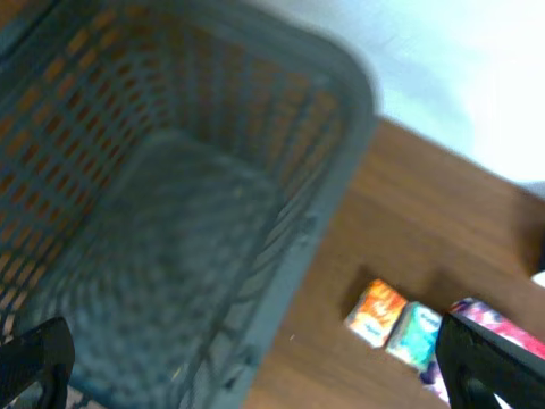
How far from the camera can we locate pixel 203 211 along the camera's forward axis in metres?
0.520

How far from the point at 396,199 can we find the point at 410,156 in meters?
0.084

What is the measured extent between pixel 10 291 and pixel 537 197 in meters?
0.792

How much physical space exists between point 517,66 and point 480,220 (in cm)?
24.2

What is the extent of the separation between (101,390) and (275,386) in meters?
0.220

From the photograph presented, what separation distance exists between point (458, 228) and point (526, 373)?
577 millimetres

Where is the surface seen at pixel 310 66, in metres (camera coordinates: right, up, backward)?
(0.034, 0.124, -0.332)

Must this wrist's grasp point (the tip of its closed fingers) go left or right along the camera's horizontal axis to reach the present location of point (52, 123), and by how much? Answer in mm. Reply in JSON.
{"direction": "left", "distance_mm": 218}

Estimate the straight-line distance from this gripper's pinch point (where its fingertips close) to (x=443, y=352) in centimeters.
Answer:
4.8

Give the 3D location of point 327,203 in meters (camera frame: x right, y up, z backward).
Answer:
(0.041, 0.000, -0.278)

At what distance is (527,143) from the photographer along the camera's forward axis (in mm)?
549

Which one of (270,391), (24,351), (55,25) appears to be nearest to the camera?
(24,351)

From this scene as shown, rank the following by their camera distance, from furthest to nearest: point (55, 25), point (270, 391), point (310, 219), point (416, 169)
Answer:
point (416, 169)
point (270, 391)
point (55, 25)
point (310, 219)

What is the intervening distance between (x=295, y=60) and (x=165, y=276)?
0.320m

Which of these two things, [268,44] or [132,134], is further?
[132,134]

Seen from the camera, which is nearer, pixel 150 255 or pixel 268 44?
pixel 268 44

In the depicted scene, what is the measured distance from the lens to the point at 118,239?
0.497 metres

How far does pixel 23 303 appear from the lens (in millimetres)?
459

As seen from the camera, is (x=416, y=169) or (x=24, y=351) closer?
(x=24, y=351)

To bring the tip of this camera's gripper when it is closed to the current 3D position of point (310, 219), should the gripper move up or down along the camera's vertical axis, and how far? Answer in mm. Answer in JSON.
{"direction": "up", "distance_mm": 23}

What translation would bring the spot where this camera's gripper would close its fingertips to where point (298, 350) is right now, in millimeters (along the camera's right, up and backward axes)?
(39, -166, -410)

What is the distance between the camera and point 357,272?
55.0cm

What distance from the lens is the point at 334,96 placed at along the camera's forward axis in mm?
331

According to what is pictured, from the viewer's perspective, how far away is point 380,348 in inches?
20.34

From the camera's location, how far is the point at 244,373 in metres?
0.237

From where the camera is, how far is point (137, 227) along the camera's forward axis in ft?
1.653

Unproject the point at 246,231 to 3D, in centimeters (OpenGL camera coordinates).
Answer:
(-3.6, -3.7, -51.7)
